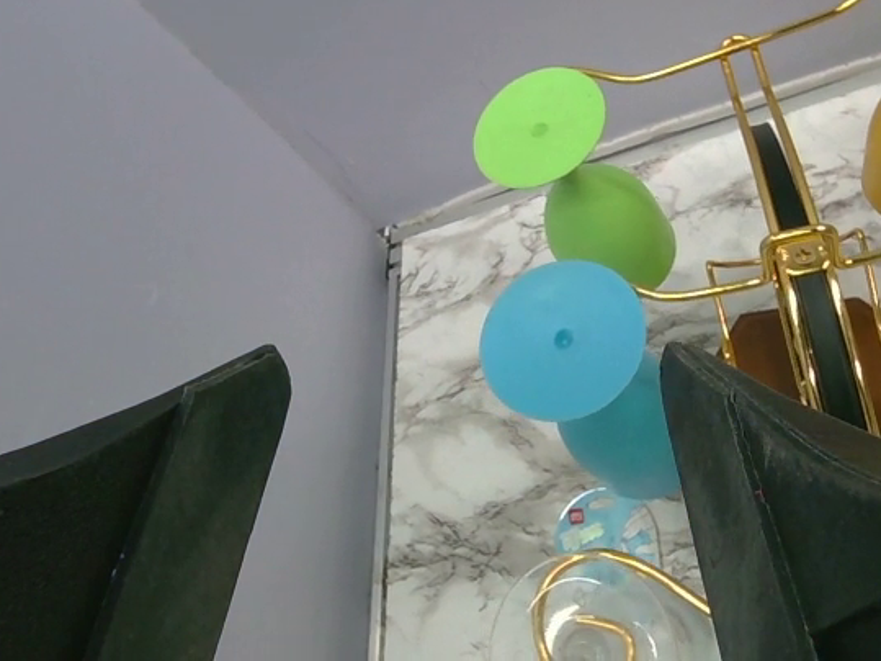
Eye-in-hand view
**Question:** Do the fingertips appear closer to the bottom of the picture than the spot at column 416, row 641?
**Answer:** No.

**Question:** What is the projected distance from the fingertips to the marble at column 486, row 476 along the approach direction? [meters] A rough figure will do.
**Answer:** Around 0.14 m.

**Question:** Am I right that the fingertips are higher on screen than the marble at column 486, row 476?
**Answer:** Yes.

